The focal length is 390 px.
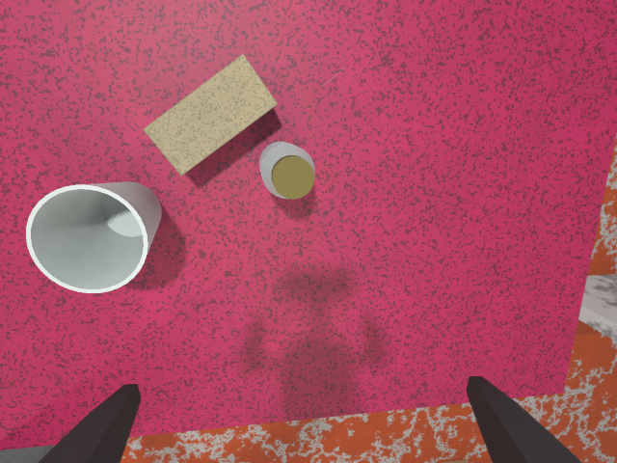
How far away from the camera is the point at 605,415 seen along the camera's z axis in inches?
72.94

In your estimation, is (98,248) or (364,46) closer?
(98,248)

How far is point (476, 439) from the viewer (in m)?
1.772

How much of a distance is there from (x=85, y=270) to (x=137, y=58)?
18.9 centimetres

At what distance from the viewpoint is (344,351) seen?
1.475 ft

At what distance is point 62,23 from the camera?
32.7 centimetres

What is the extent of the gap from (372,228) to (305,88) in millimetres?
158

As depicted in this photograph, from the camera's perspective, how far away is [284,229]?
0.401 m

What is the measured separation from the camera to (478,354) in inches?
18.84

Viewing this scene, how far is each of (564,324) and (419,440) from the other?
1491mm

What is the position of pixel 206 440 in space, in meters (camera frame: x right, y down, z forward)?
(-0.410, 0.841, 1.562)

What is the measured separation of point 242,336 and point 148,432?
0.515ft

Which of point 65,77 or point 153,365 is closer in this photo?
point 65,77

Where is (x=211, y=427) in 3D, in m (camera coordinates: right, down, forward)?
(-0.112, 0.227, 0.450)

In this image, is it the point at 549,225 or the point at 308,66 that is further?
the point at 549,225

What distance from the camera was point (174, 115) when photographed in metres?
0.305

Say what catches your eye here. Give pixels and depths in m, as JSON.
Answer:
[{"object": "box", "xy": [211, 115], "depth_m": 0.309}, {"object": "cup", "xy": [93, 234], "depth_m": 0.344}, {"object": "bottle", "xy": [286, 170], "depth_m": 0.270}]

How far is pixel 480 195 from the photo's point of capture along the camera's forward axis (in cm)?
42.4
